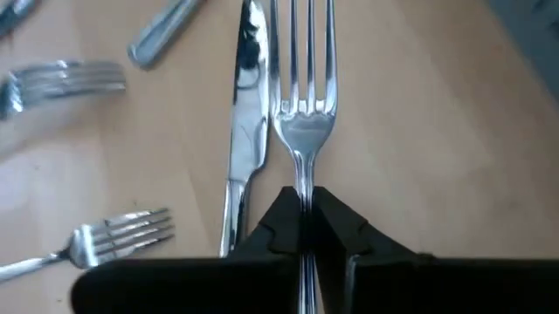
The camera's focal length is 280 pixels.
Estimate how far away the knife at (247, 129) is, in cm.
15.6
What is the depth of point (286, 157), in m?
0.147
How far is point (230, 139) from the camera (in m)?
0.155
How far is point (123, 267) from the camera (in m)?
0.034
